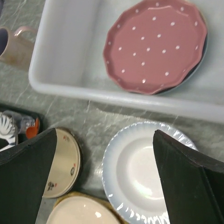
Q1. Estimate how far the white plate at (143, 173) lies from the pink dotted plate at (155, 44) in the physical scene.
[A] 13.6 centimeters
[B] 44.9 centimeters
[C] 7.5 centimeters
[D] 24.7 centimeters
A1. D

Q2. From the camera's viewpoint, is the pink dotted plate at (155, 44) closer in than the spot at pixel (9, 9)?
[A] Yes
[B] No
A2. A

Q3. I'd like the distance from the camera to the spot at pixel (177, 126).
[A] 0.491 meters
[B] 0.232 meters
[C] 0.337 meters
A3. C

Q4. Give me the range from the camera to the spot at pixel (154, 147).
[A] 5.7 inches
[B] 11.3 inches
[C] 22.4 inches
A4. A

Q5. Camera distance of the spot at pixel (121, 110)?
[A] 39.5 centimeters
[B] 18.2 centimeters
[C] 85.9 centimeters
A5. A

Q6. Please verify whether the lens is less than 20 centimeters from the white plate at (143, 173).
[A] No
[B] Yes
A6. A

